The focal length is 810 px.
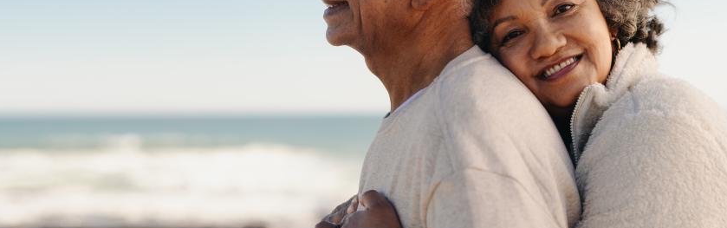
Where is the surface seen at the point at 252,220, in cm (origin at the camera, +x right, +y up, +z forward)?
(-209, -201, 1532)

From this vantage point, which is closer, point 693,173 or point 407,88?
point 693,173

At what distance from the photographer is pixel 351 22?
1673mm

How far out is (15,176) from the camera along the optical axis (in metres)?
22.5

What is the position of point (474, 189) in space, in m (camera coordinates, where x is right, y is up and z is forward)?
(0.15, -0.10, 1.13)

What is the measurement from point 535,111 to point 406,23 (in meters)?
0.38

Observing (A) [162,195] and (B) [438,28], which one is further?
(A) [162,195]

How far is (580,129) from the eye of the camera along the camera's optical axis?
4.70 ft

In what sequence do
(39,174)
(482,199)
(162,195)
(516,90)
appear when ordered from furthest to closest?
(39,174) > (162,195) > (516,90) > (482,199)

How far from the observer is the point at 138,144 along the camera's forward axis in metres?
30.7

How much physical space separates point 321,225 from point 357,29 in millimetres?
427

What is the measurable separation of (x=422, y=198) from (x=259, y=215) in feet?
49.3

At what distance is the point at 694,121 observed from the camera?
1.28 metres

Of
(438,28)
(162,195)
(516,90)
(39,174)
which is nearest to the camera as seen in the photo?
(516,90)

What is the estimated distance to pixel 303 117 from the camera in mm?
51964

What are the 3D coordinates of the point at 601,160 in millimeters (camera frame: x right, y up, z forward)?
(383, -75, 1306)

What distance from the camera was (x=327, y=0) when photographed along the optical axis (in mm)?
1740

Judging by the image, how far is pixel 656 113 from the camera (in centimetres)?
129

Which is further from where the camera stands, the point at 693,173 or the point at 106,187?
the point at 106,187

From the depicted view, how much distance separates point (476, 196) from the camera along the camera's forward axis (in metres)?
1.12

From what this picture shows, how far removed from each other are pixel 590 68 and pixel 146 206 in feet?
54.2

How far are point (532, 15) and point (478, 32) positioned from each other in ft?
0.36

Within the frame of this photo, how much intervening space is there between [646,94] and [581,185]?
7.6 inches
